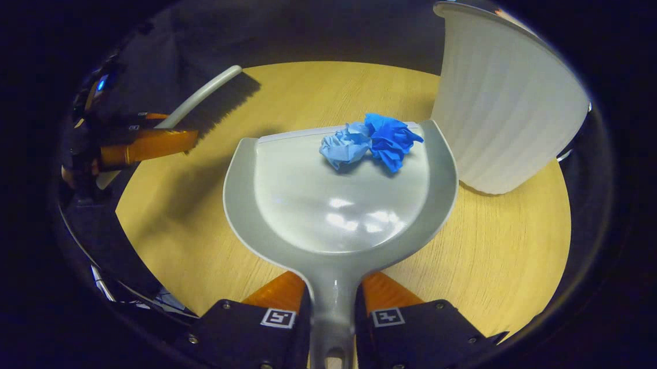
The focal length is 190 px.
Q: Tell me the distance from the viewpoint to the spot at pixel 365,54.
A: 39.9 cm.
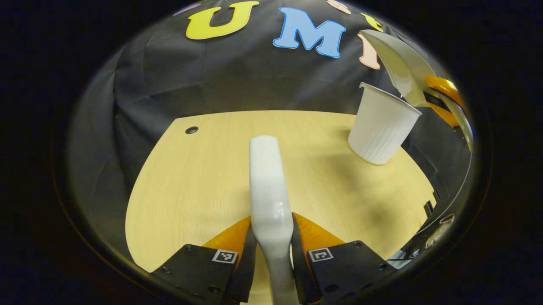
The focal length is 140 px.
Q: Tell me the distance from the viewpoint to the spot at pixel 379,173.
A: 36.2 cm.
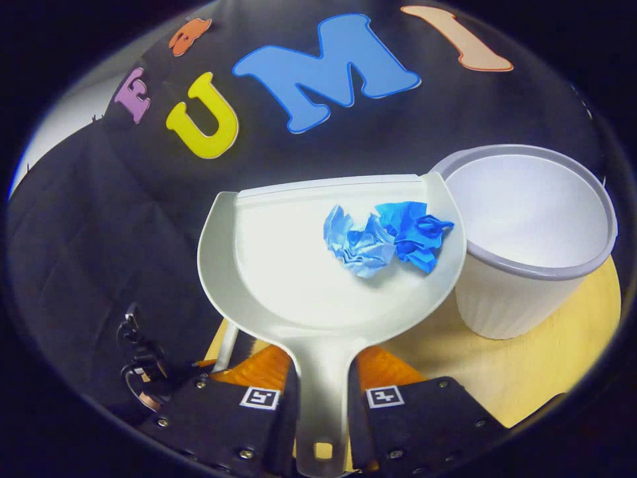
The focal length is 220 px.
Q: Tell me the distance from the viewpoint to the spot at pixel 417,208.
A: 16.1 cm.
